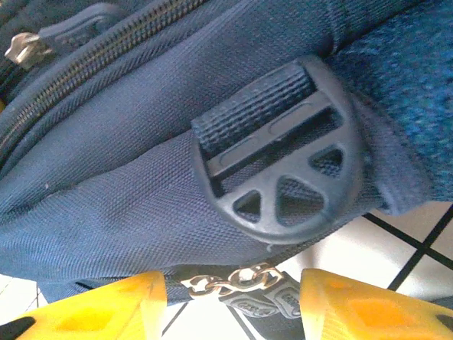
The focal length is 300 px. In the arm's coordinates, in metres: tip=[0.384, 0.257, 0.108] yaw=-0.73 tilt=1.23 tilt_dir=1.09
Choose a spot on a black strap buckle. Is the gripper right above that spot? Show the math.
Black strap buckle: pixel (339, 191)
Spot straight below the gripper: (233, 286)
Error right in the picture ≈ 0.043 m
Error up in the picture ≈ 0.005 m
Picture right, in the arm's axes = (cos(yaw), sin(yaw)) = (cos(-0.73), sin(-0.73)) = (0.745, -0.667)
Picture up, in the arm's axes = (-sin(yaw), cos(yaw)) = (0.667, 0.745)
Move = error right × picture right + error up × picture up = 0.043 × (0.745, -0.667) + 0.005 × (0.667, 0.745) = (0.035, -0.025) m
Target = tip + move = (0.384, 0.257) + (0.035, -0.025) = (0.419, 0.232) m
Length of the move = √(0.035² + (-0.025)²) = 0.043 m
Lined up (within 0.02 m)? 0.043 ≥ 0.02, so no
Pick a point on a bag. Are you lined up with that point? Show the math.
Bag: pixel (105, 190)
Spot straight below the gripper: (233, 286)
Error right in the picture ≈ -0.015 m
Error up in the picture ≈ 0.018 m
Picture right, in the arm's axes = (cos(yaw), sin(yaw)) = (cos(-0.73), sin(-0.73)) = (0.745, -0.667)
Picture up, in the arm's axes = (-sin(yaw), cos(yaw)) = (0.667, 0.745)
Move = error right × picture right + error up × picture up = -0.015 × (0.745, -0.667) + 0.018 × (0.667, 0.745) = (0.001, 0.023) m
Target = tip + move = (0.384, 0.257) + (0.001, 0.023) = (0.385, 0.280) m
Length of the move = √(0.001² + 0.023²) = 0.023 m
Lined up (within 0.02 m)? 0.023 ≥ 0.02, so no
